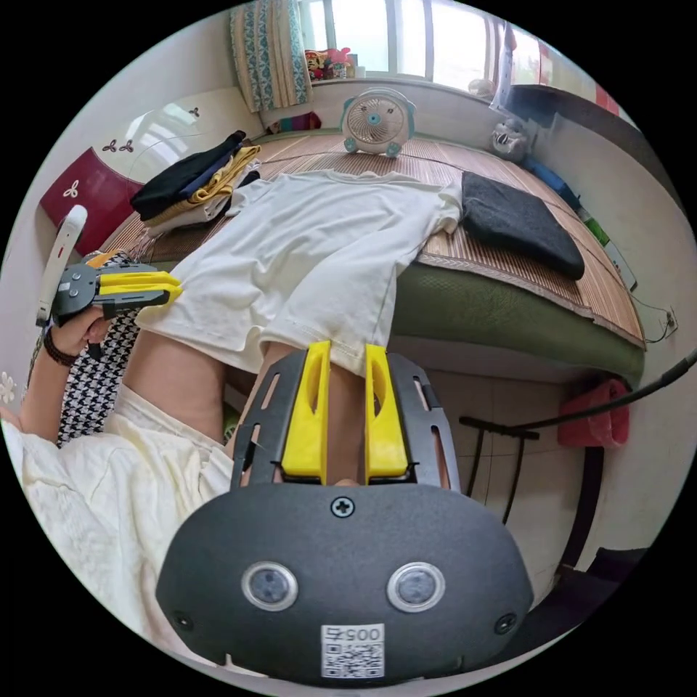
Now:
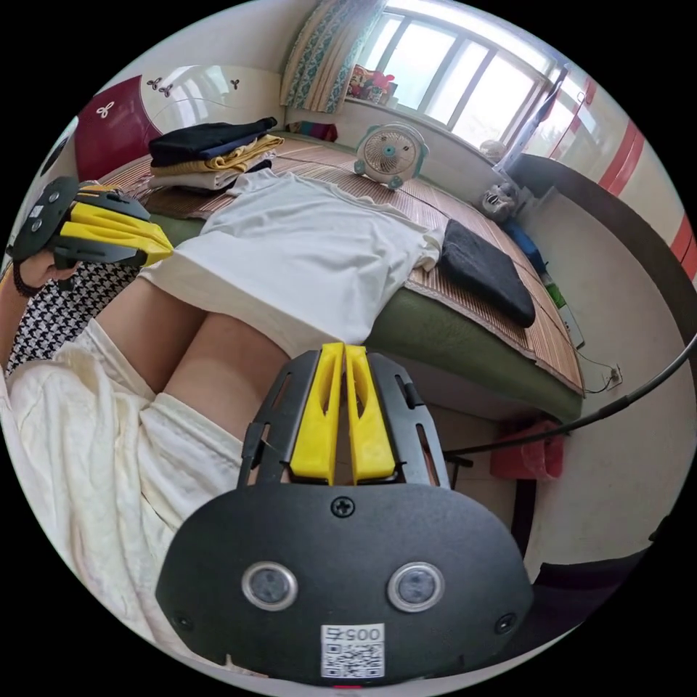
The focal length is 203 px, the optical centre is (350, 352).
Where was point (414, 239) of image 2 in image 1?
[429, 202]
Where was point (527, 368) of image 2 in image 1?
[585, 328]
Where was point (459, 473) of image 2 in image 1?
[525, 446]
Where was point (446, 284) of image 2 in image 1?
[477, 248]
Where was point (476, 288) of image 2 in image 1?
[512, 245]
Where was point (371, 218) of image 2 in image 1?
[378, 192]
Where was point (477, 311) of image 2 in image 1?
[519, 272]
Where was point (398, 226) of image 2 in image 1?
[409, 192]
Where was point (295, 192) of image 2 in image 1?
[292, 190]
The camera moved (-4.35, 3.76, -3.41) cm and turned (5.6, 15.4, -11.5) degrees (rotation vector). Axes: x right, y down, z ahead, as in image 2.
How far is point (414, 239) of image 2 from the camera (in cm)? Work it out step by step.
Same point in image 1: (429, 202)
Lens distortion: too large to triangulate
Estimated depth ≈ 52.0 cm
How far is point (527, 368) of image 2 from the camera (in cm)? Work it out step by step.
Same point in image 1: (585, 328)
Lens distortion: too large to triangulate
Estimated depth ≈ 46.4 cm
